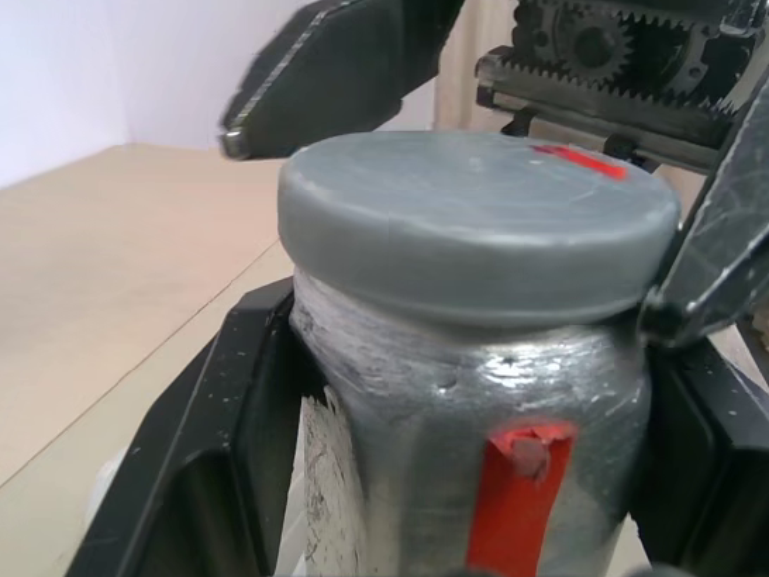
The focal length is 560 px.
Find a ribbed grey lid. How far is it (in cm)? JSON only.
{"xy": [462, 228], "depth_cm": 5.6}
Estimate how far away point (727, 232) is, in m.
0.062
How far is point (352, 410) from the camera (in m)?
0.068
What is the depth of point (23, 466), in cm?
27.3
